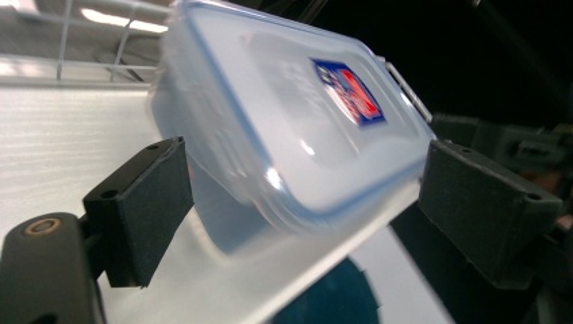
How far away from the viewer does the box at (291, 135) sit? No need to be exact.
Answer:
13 cm, roughly.
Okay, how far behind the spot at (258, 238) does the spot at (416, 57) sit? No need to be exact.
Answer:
The spot at (416, 57) is farther by 96 cm.
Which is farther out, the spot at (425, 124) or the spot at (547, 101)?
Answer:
The more distant is the spot at (547, 101).
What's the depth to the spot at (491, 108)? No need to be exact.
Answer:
Close to 100 cm.
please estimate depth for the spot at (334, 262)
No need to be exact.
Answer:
20 cm, roughly.
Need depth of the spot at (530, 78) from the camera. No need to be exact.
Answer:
I'd estimate 93 cm.
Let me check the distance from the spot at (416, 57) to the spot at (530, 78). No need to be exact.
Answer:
Estimated: 36 cm.
